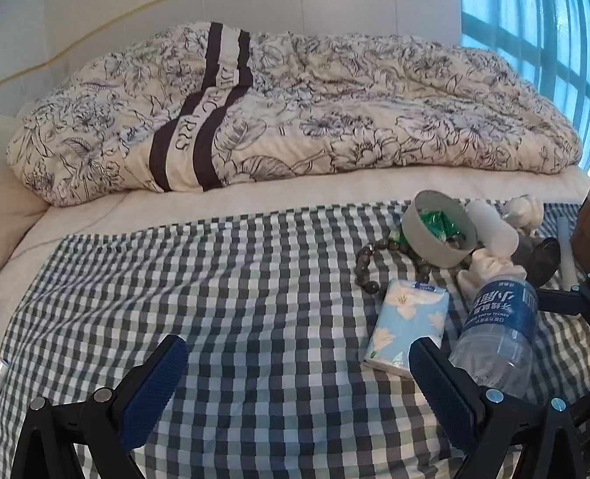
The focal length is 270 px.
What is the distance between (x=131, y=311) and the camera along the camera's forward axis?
8.86 inches

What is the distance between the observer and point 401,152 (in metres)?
0.390

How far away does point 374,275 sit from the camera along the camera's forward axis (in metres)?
0.244

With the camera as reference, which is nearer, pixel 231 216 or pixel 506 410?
pixel 506 410

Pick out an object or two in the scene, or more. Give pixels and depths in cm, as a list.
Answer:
- tissue pack (407,329): 17.2 cm
- floral duvet (308,110): 46.1 cm

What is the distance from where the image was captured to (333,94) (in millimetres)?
560

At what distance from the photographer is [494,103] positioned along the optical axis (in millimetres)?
445

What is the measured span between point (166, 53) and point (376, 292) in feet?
2.474

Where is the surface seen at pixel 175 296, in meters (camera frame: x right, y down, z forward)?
(-0.115, 0.053, 0.239)

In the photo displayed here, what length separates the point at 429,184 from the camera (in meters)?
0.374

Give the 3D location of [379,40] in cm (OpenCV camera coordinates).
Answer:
(24.3, -59.8, 61.1)

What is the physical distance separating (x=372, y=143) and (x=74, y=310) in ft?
1.517

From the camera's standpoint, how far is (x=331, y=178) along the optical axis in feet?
1.331

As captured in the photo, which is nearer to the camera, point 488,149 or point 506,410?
point 506,410

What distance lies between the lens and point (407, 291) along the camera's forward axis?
0.633 ft

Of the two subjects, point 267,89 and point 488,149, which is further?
point 267,89

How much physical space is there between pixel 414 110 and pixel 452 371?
1.522 ft

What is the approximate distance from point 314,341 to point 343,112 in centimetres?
38.8
